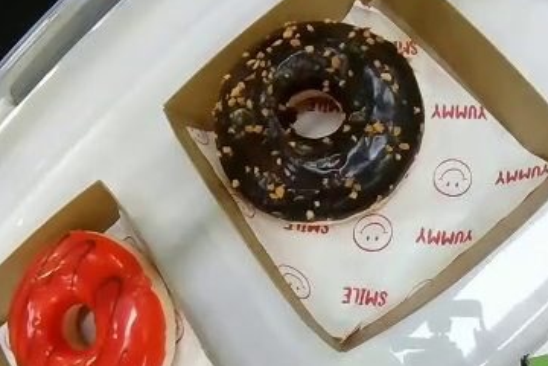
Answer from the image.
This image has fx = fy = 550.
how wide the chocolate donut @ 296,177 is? Roughly 0.089m
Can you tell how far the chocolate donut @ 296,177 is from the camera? Roughly 0.224m
